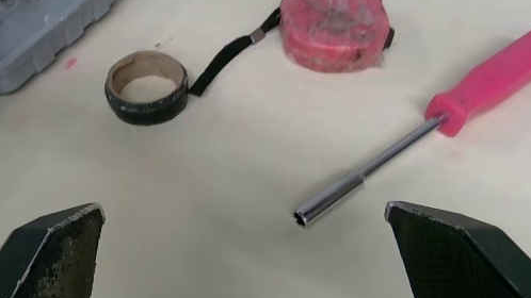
From where the picture was taken, the tape roll is about 0.23 meters away.
To fit around the tape roll, the fingers should spread 0.04 meters.
